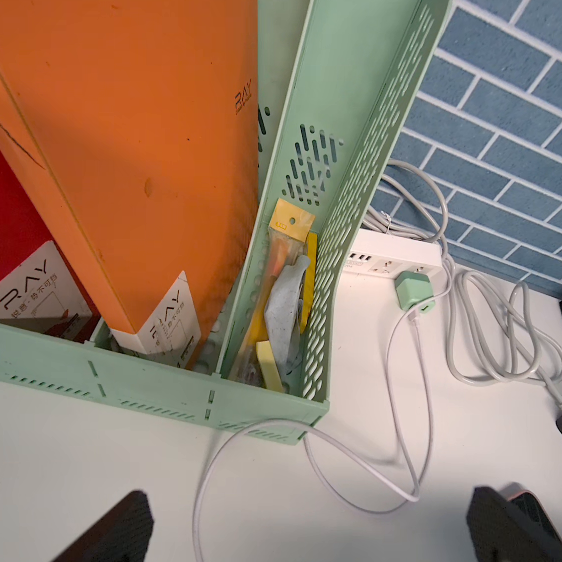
If the gripper moves 6 cm in the direction it points, is it still short of the orange folder, or not? (yes/no)

yes

wrist cam says up or down from the gripper axis for the orange folder?

up

Give the horizontal offset in the image from the fingertips to the orange folder. Measure in cm. No need to be exact. Use signs: + is right.

-9

